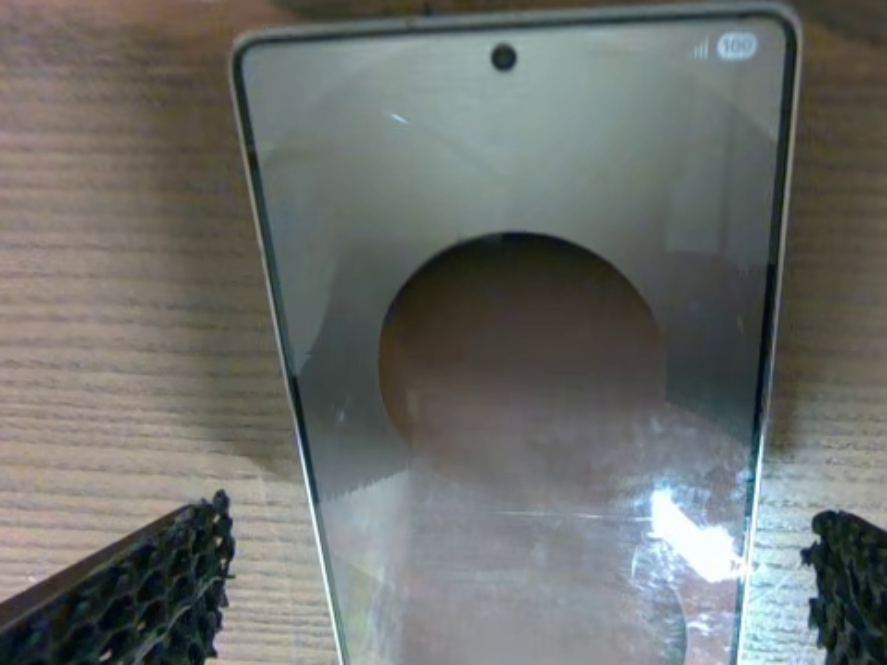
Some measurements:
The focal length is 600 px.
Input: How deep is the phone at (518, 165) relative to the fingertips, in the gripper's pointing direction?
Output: about 0.022 m
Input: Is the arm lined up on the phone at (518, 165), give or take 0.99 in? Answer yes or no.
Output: no
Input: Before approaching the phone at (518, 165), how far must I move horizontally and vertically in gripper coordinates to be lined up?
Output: 0.001 m to the left, 0.055 m up
